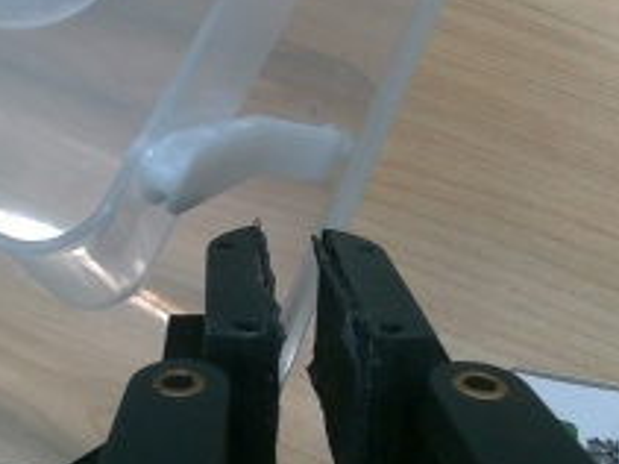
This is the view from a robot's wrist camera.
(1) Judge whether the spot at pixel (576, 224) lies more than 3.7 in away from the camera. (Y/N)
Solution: Y
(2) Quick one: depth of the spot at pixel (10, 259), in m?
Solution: That's 0.212 m.
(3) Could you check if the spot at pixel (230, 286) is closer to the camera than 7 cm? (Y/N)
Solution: N
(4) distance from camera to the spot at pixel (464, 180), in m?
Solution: I'd estimate 0.238 m.
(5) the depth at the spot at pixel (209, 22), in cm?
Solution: I'd estimate 25.8 cm.
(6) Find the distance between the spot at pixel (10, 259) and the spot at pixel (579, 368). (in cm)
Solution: It comes to 19.2 cm.
